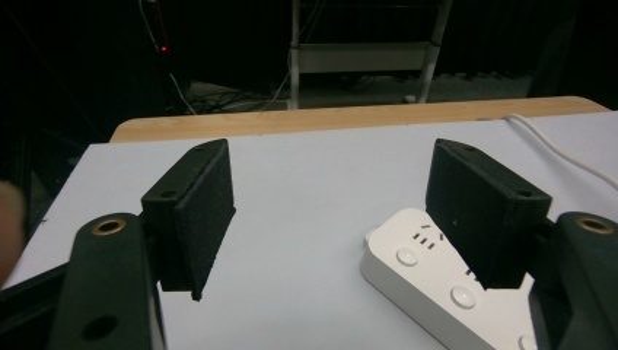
**Question:** Between pixel column 117, row 95 and the power strip at column 439, row 285, which is nearer the lens? (Use 'not visible' if it's out of view.)
**Answer:** I'd say the power strip at column 439, row 285.

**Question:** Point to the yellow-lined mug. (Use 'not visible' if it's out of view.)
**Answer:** not visible

